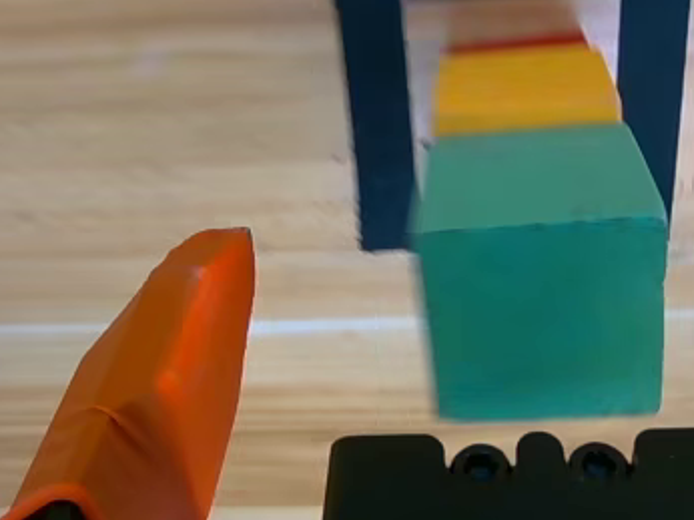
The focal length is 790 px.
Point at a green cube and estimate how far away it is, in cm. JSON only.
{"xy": [540, 225], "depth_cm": 12.7}
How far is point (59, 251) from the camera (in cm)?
27.1
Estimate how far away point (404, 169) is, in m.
0.252
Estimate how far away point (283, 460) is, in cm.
31.0
